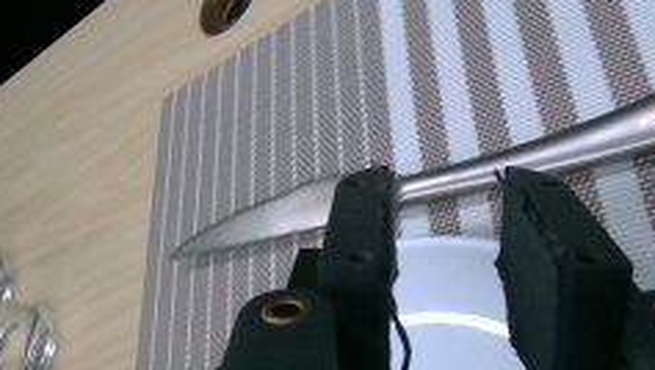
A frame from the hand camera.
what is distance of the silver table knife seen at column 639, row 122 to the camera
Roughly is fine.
16 centimetres
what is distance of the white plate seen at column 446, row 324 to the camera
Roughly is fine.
17 centimetres
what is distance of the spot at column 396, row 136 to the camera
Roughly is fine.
22 centimetres
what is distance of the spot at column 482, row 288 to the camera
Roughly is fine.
16 centimetres
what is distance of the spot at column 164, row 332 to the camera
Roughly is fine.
28 centimetres
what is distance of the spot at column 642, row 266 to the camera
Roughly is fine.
15 centimetres
